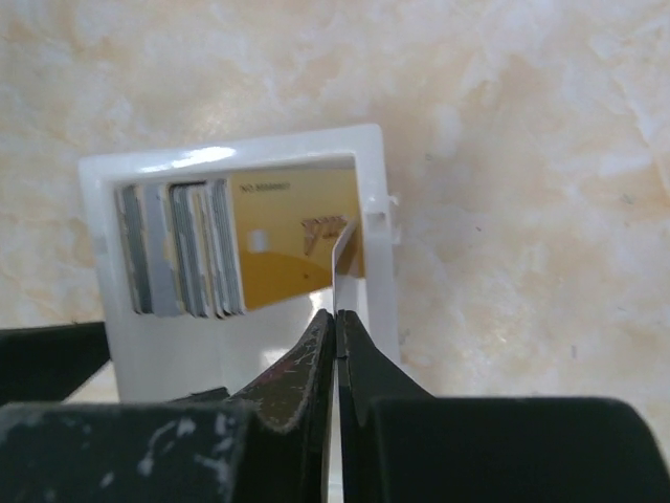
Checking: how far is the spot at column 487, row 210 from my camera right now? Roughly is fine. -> 0.23 m
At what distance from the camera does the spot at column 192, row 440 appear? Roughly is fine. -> 0.03 m
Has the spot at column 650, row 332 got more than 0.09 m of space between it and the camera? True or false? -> true
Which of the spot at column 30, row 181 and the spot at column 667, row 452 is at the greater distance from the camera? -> the spot at column 30, row 181
